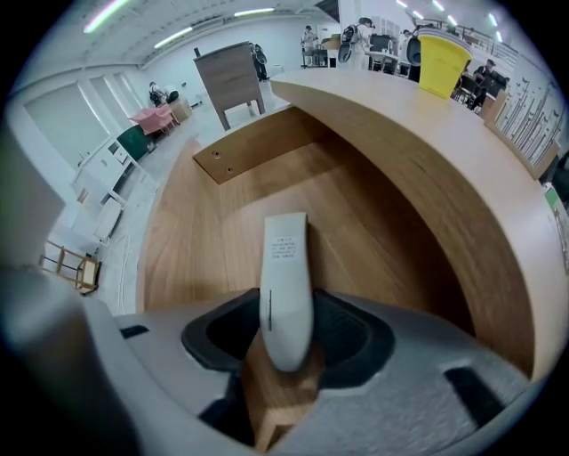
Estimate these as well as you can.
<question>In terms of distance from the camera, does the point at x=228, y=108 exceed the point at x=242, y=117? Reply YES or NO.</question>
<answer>NO.</answer>
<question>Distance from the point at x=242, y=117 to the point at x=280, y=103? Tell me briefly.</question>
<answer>About 0.53 meters.</answer>
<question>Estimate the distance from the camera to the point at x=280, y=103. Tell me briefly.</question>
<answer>Somewhere near 1.38 meters.</answer>
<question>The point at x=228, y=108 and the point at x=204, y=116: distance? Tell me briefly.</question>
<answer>1.71 meters or so.</answer>
